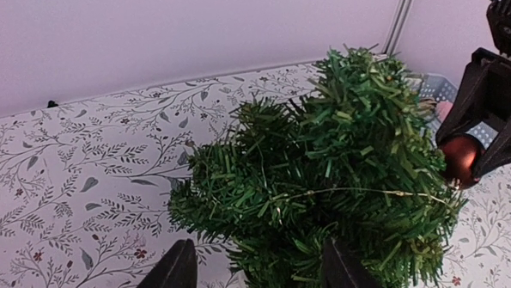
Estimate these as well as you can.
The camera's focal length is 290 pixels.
Would moving the gripper left in the camera's view bring it closer to the brown bauble?
a. no
b. yes
a
In the picture, if the foliage slid a little to the right, would the sideways gap between the foliage and the brown bauble widen?
a. no
b. yes
a
If a crop mistakenly cut the foliage out of the photo, which half was removed, left or right?
a. left
b. right
b
